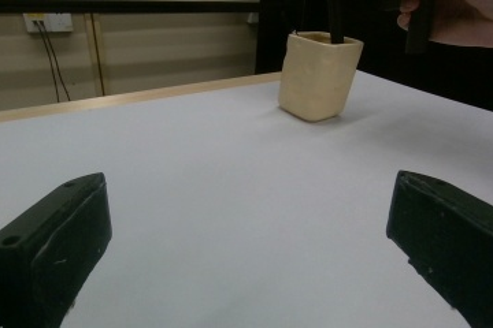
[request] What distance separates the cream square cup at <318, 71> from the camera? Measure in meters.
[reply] approximately 0.385 meters
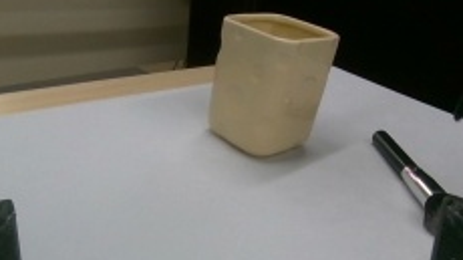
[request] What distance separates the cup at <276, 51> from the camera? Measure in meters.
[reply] approximately 0.341 meters
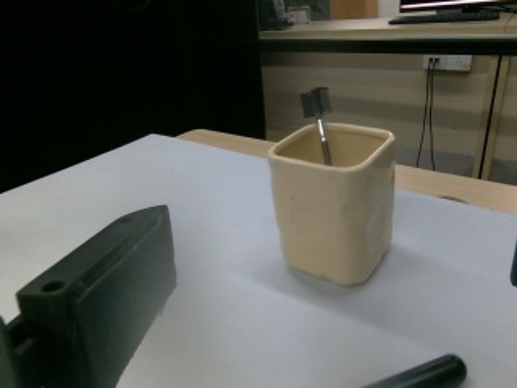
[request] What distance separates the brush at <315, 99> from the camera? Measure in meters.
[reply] approximately 0.300 meters
